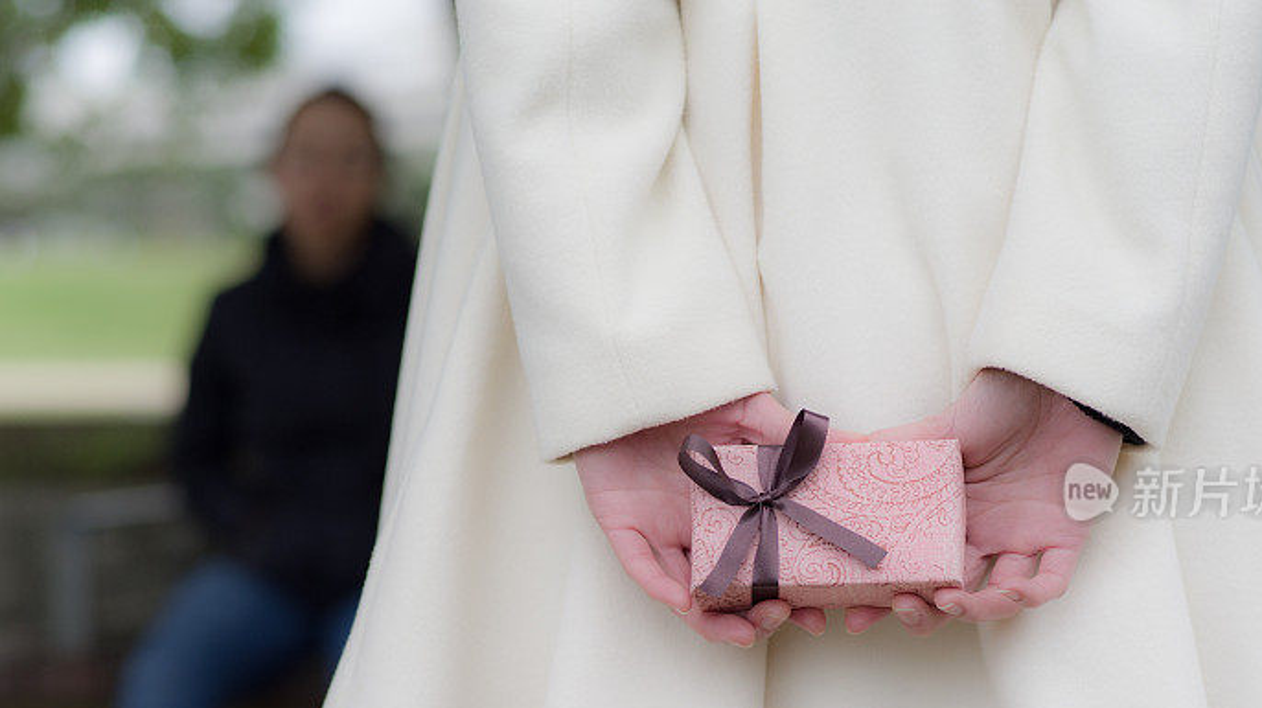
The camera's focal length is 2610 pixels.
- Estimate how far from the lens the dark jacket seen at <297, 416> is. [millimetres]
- about 3377 mm
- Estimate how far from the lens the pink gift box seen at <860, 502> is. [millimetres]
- about 1533 mm
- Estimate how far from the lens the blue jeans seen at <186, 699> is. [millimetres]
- about 3289 mm
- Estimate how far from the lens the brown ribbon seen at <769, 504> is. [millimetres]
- about 1537 mm
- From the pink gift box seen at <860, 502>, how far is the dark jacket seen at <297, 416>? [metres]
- about 1.955 m
